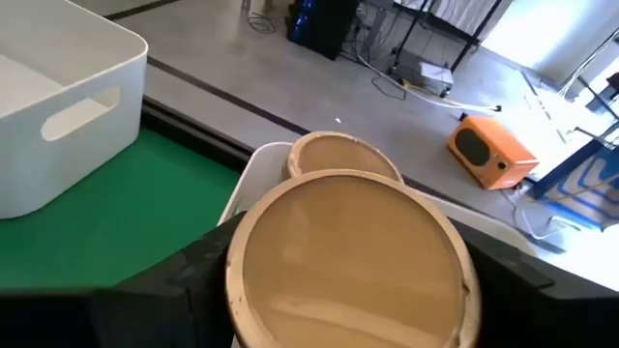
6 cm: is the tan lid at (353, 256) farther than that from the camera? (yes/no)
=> Yes
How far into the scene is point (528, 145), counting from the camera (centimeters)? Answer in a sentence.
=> Point (528, 145) is at a depth of 261.3 cm.
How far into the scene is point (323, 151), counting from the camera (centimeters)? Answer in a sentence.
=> Point (323, 151) has a depth from the camera of 16.5 cm.
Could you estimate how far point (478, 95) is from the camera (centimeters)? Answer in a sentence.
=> Seen from the camera, point (478, 95) lies at a depth of 310.0 cm.
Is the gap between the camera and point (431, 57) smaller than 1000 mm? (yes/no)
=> No
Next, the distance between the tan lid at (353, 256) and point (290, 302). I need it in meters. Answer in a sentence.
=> The distance separating the tan lid at (353, 256) and point (290, 302) is roughly 0.020 m.
